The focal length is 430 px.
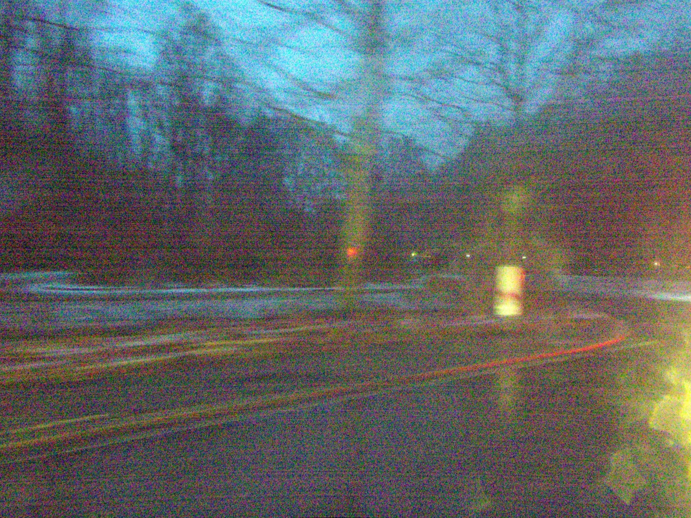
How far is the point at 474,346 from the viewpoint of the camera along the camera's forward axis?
791 centimetres

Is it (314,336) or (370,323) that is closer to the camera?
(314,336)

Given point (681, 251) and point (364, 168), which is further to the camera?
point (681, 251)

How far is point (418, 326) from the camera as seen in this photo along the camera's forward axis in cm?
779

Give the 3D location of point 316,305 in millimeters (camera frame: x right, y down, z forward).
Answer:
(-597, 923, 8823)

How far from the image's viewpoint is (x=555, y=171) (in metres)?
12.9

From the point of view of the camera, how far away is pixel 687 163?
40.0 metres

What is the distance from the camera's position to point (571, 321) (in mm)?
9944

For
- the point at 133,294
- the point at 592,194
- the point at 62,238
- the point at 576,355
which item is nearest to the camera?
the point at 62,238

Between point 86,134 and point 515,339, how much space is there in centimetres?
769

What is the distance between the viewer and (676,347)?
769 cm

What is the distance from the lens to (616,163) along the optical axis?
13.3m

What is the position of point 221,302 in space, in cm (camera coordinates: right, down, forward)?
(-230, 77, 784)

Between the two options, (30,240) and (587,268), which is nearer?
(30,240)

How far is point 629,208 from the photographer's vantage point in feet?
145

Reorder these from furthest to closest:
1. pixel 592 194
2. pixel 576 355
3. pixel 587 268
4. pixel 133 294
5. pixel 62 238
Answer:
pixel 587 268 > pixel 592 194 > pixel 133 294 > pixel 576 355 > pixel 62 238

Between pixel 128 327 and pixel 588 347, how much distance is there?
26.6 feet

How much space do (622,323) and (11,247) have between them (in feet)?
40.7

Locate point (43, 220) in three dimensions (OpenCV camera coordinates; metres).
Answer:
(-4.82, -0.58, 6.72)

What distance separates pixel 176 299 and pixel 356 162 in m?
4.29

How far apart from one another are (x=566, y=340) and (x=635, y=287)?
1976cm

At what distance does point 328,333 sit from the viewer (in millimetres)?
6952

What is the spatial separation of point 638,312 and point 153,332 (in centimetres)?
1333
